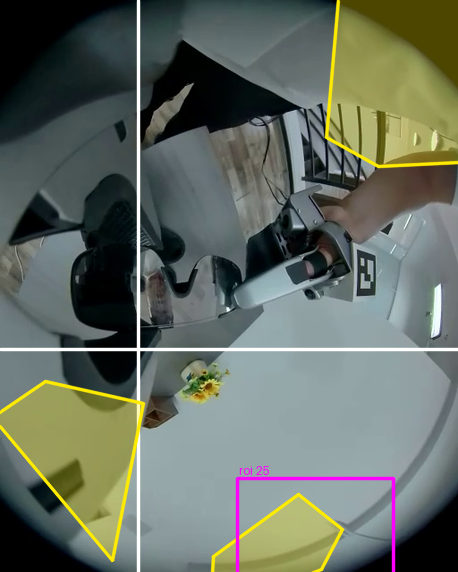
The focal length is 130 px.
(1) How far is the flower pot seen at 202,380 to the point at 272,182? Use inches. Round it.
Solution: About 71 inches
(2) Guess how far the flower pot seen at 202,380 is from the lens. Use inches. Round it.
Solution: About 19 inches
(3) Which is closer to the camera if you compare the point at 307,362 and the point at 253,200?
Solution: The point at 307,362
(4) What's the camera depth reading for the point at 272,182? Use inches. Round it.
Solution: About 48 inches
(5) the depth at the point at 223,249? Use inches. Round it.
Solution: About 14 inches
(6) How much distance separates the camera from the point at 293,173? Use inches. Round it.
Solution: About 49 inches
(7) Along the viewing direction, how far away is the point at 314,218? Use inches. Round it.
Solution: About 5 inches
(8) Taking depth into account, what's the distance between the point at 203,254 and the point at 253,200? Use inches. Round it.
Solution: About 48 inches
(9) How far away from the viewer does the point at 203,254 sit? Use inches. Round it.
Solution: About 13 inches
